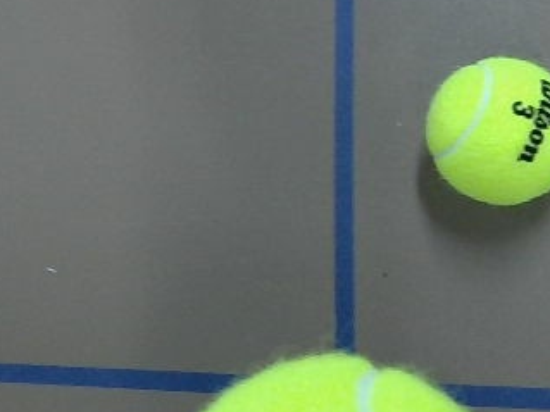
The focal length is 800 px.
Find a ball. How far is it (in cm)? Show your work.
Pixel: (502, 119)
Edges: (501, 57), (501, 204)
Span in pixels = 204 - 57 = 147 px
Real span ≈ 6.7 cm
Depth = focal length × real span / span in pixels = 800 × 6.7 / 147 = 36.5 cm
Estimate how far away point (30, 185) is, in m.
0.450
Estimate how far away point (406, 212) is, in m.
0.411
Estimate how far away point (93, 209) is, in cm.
44.1
